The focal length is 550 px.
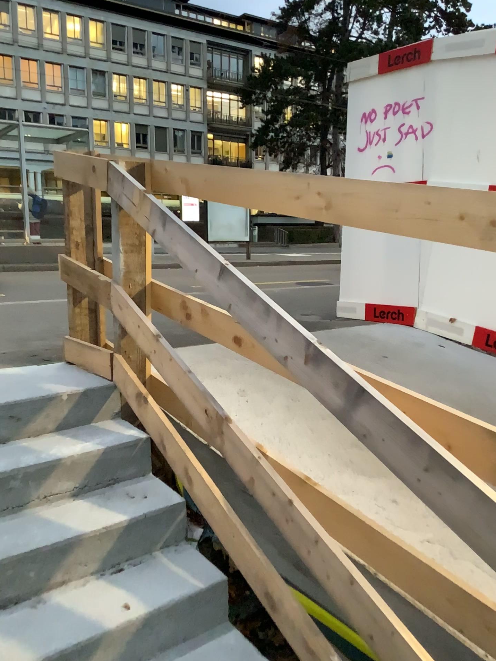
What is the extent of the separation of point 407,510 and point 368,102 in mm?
3573

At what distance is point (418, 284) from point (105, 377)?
2705mm

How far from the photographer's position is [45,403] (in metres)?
2.28

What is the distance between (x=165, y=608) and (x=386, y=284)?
3.35 metres

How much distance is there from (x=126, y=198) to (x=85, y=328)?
886 millimetres

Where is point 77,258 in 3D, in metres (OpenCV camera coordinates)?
(-0.85, -0.36, 2.74)

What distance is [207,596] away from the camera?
187 centimetres

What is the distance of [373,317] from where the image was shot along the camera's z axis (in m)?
4.57

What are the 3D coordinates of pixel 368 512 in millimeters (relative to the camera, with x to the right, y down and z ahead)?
(405, 612, 1863)

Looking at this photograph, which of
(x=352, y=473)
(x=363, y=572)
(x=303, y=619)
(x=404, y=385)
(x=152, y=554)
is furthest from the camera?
(x=404, y=385)

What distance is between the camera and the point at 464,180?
12.5 feet

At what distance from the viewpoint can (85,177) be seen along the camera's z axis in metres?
2.52

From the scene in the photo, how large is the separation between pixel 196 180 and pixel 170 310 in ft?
1.75

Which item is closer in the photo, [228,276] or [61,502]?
[228,276]

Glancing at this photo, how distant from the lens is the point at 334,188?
1.53m

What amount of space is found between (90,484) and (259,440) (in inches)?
27.1

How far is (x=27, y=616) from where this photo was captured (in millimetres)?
1689

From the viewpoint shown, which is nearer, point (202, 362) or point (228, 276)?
point (228, 276)

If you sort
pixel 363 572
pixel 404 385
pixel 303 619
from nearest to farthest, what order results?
pixel 363 572 < pixel 303 619 < pixel 404 385

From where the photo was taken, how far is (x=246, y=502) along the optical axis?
2.18 m

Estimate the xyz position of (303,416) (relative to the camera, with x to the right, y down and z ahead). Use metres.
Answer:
(0.26, 0.41, 2.60)

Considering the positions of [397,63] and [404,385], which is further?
[397,63]

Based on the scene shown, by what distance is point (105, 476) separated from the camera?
2173 mm
